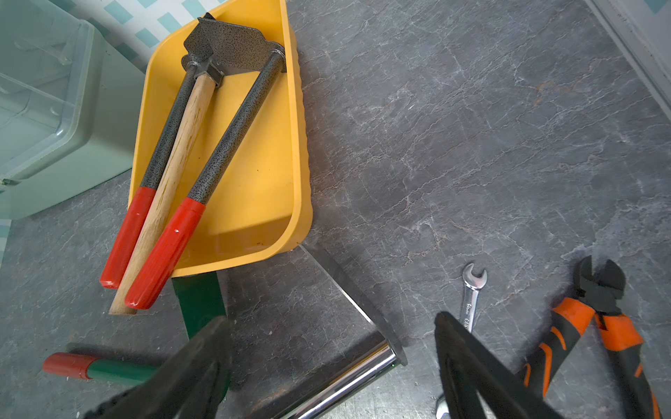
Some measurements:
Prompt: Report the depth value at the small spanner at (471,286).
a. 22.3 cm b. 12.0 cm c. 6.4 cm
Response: a. 22.3 cm

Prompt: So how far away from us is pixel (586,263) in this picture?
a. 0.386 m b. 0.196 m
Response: b. 0.196 m

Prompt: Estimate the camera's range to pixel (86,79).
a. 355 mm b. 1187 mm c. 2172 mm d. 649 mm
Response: a. 355 mm

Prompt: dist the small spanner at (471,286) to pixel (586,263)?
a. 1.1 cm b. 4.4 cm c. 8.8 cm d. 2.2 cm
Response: c. 8.8 cm

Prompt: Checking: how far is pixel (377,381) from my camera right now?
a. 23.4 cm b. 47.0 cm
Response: a. 23.4 cm

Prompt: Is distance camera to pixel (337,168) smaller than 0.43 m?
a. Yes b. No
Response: a. Yes

